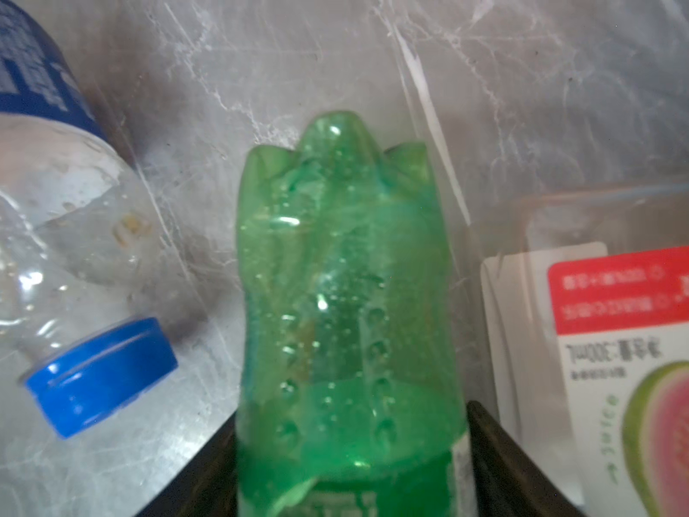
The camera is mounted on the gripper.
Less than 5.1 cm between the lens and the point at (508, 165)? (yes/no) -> No
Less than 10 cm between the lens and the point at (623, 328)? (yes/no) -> Yes
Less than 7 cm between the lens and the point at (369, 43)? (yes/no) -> No
